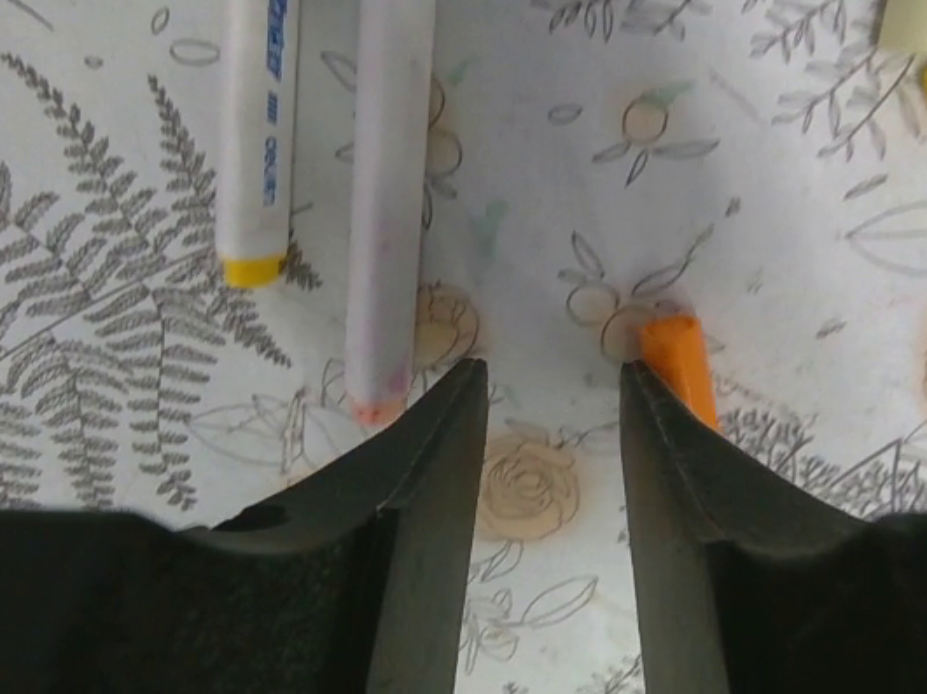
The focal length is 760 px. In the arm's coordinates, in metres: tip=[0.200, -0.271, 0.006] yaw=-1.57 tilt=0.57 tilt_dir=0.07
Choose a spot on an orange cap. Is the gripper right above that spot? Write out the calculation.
Orange cap: at (672, 340)
Going straight down, the gripper lands at: (552, 371)
Offset right in the picture ≈ 0.023 m
Offset up in the picture ≈ 0.009 m
Picture right, in the arm's axes = (cos(yaw), sin(yaw)) = (cos(-1.57), sin(-1.57)) = (0.001, -1.000)
Picture up, in the arm's axes = (-sin(yaw), cos(yaw)) = (1.000, 0.001)
Move = offset right × picture right + offset up × picture up = 0.023 × (0.001, -1.000) + 0.009 × (1.000, 0.001) = (0.009, -0.023) m
New position = tip + move = (0.200, -0.271) + (0.009, -0.023) = (0.209, -0.294) m
Length of the move = √(0.009² + (-0.023)²) = 0.025 m
Lined up (within 0.02 m)? 0.025 ≥ 0.02, so no
